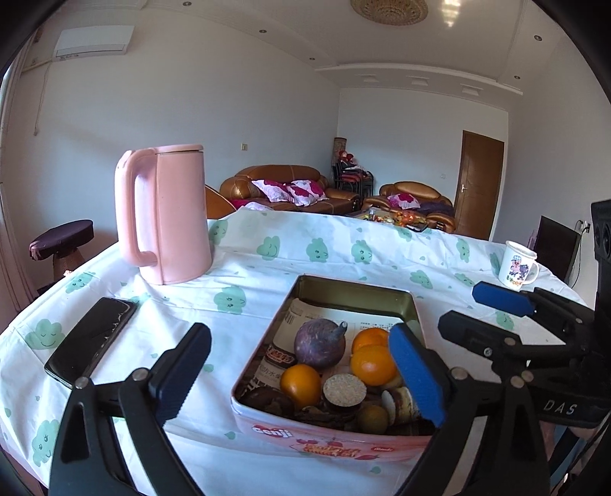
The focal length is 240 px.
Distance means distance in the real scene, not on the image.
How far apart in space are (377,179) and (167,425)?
4744 millimetres

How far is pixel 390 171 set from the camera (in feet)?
13.238

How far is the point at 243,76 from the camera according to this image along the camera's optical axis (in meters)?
2.242

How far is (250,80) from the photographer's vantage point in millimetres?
2354

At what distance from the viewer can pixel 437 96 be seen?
2988mm

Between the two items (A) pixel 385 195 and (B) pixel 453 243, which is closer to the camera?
(B) pixel 453 243

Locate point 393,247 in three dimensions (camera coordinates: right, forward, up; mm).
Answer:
(206, 480, 30)

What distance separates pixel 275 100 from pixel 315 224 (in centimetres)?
328.1

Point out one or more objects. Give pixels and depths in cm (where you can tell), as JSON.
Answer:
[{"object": "white printed mug", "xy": [518, 267]}, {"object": "black phone", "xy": [92, 336]}, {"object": "pink rectangular tin", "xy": [336, 446], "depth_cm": 11.7}, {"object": "halved dark fruit", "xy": [344, 389], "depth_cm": 15.8}, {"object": "pink kettle", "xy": [164, 214], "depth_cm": 29.5}, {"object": "tablecloth", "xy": [267, 267], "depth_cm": 39.4}]

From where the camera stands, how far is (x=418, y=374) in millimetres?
76

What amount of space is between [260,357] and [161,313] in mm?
153

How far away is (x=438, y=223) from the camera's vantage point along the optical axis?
117.34 inches

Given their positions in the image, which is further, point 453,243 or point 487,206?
point 487,206

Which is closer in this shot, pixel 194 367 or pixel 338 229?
pixel 194 367

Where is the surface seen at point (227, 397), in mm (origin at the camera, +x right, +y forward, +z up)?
(-62, 171, -118)

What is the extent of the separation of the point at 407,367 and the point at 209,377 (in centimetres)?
17.5

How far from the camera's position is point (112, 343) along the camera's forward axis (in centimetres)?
19.4

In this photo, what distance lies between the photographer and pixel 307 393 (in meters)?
0.159
